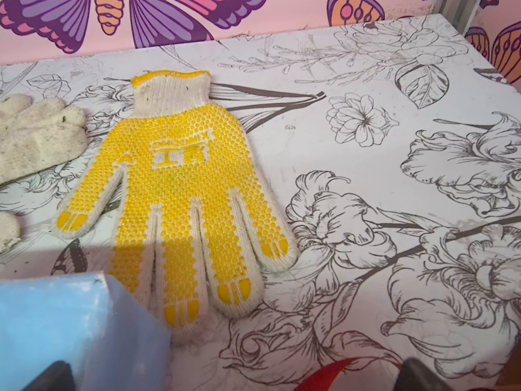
For the next grasp on the yellow dotted glove near (203, 221), shift left or shift right? left
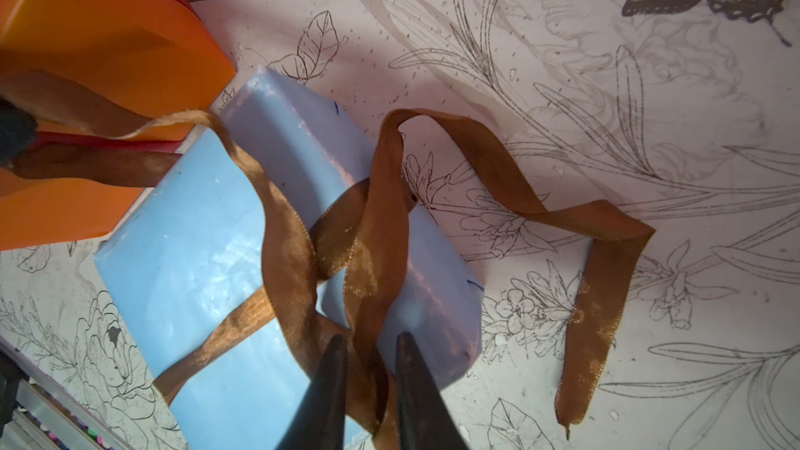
For the next grasp on the brown ribbon near (59, 100), shift left or shift right? left
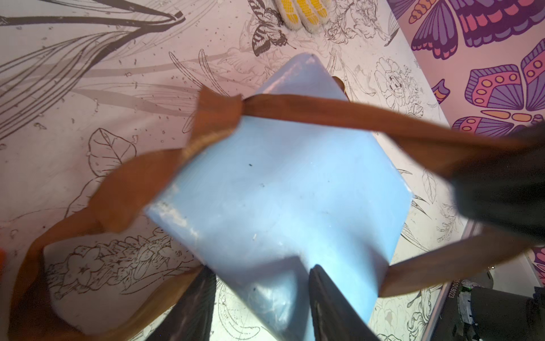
For the next grasp on the light blue paper-wrapped box near (294, 197), shift left or shift right? right
